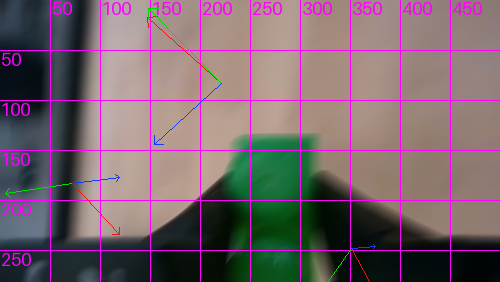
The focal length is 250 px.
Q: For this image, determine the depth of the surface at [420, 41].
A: ~6.8 inches
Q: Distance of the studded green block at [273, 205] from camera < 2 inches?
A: no
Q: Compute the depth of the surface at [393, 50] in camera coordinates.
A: ~7.1 inches
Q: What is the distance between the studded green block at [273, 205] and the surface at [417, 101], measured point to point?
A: ~6.0 inches
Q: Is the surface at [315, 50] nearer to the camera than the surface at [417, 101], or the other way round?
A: the surface at [417, 101]
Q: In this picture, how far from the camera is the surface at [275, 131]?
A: ~8.6 inches
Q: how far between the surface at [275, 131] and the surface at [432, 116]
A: ~4.4 inches
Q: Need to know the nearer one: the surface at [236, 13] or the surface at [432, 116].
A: the surface at [432, 116]
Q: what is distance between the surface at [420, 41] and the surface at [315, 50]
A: ~2.8 inches
